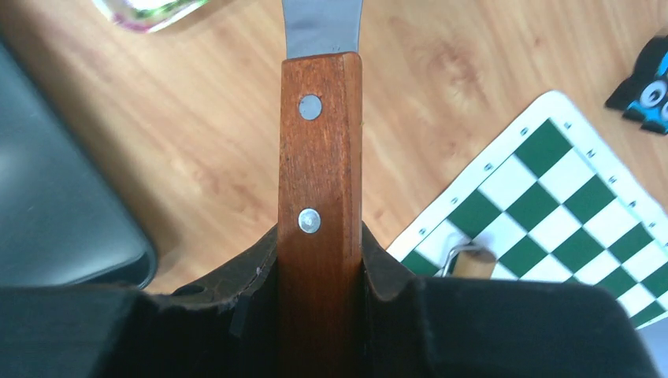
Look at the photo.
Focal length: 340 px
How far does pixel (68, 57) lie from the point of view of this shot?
21.1 centimeters
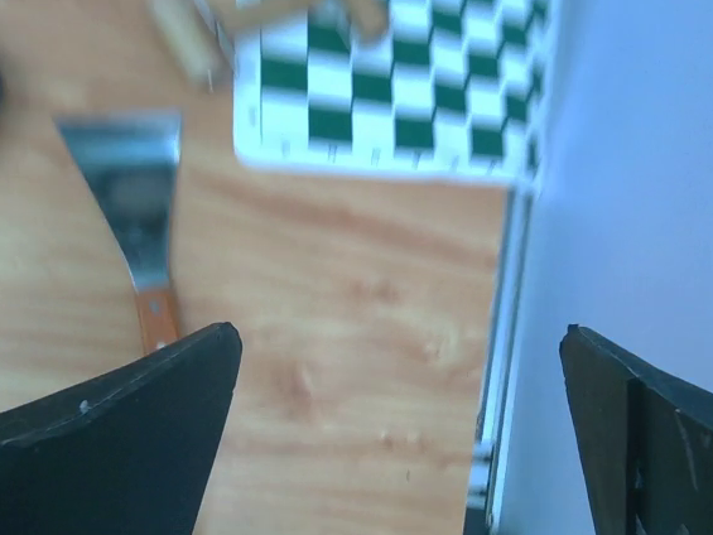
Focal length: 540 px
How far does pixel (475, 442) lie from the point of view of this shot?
46.5 centimeters
